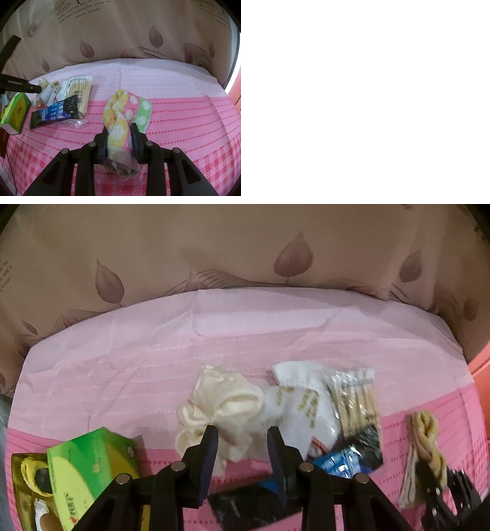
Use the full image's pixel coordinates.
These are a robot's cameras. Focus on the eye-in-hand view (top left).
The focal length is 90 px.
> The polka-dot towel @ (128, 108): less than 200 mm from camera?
yes
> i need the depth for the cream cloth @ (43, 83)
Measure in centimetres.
17.6 cm
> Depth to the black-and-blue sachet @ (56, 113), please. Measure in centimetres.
15.2 cm
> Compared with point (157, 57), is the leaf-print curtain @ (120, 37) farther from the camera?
no
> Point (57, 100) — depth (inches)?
7.0 in
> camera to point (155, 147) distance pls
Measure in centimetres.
6.9 cm
